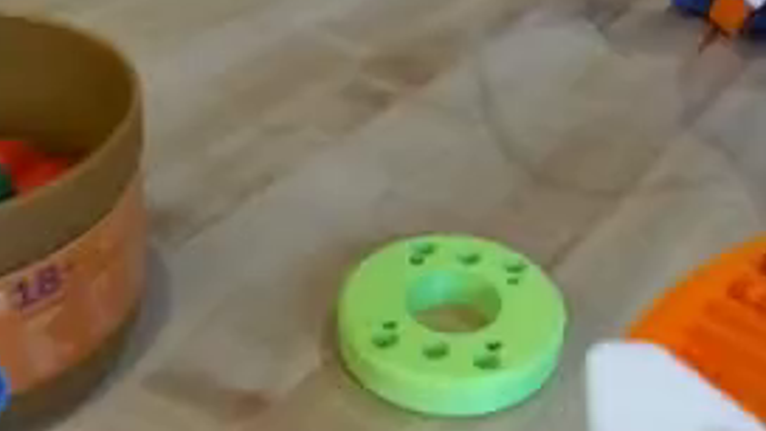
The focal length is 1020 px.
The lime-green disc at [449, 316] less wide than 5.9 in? yes
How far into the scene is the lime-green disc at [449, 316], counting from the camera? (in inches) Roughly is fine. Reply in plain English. Close to 16 in.
